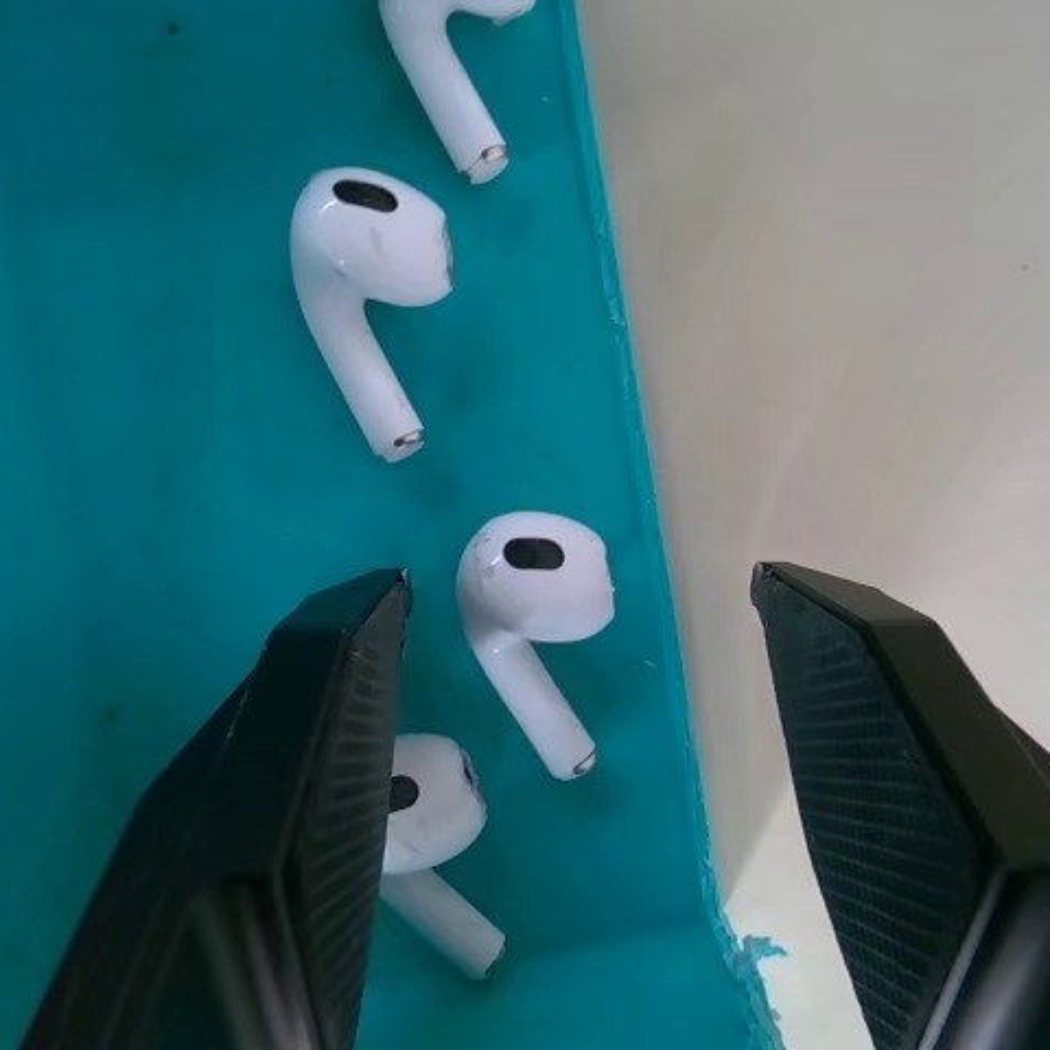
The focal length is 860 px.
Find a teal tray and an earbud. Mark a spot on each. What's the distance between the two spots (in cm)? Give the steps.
Teal tray: at (112, 464), depth ≈ 10.9 cm
Earbud: at (370, 239), depth ≈ 9.3 cm
Gap in the image plane ≈ 4.3 cm
Depth gap = 10.9 − 9.3 = 1.6 cm
Distance = √(gap in the image plane² + depth gap²) = √(4.3² + 1.6²) = 4.6 cm
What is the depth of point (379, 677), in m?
0.087
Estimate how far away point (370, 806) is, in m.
0.078
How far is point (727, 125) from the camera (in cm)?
11.0
